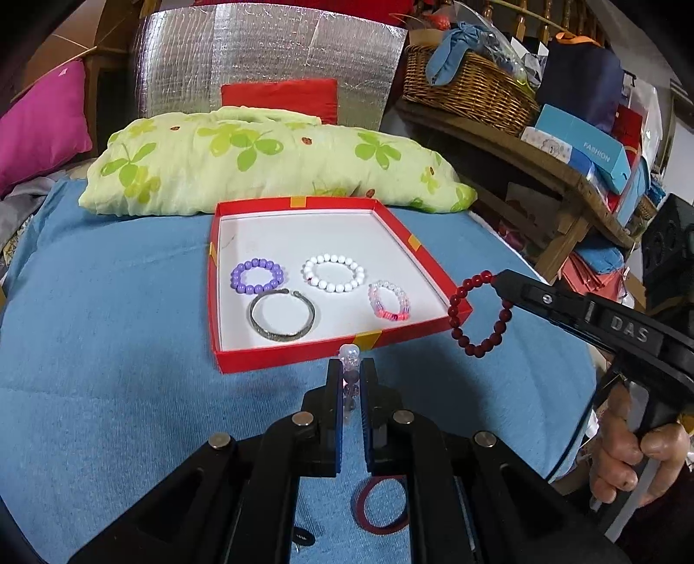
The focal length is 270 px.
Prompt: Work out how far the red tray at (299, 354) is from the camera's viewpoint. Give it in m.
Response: 0.211

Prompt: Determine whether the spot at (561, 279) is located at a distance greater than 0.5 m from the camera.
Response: Yep

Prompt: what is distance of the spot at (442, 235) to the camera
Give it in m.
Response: 0.471

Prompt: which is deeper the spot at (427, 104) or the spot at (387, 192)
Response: spot at (427, 104)

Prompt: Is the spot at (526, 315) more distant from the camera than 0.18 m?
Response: Yep

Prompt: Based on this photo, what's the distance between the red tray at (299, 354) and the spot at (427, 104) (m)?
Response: 0.818

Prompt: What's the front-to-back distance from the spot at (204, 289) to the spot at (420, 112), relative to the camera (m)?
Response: 0.489

